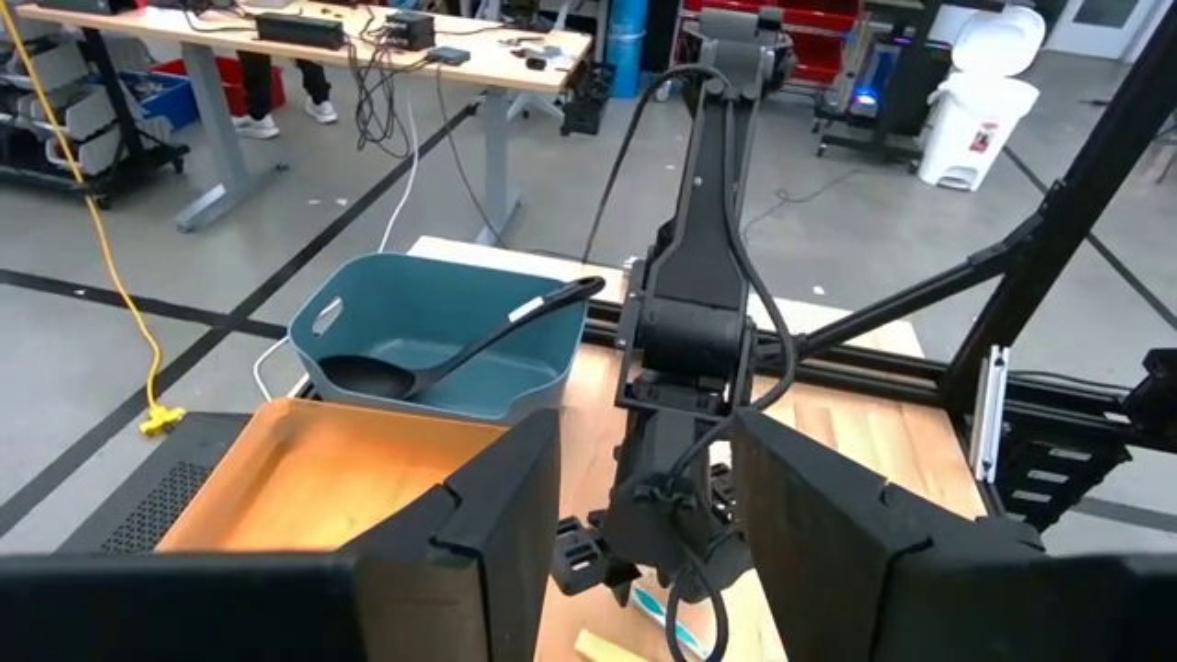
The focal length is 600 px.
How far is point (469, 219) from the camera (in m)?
2.78
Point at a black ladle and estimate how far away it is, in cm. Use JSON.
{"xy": [370, 376], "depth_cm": 64.0}
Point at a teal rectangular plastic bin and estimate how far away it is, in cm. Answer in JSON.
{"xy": [418, 306], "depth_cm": 71.1}
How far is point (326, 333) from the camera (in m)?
0.63
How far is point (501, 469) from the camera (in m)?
0.08
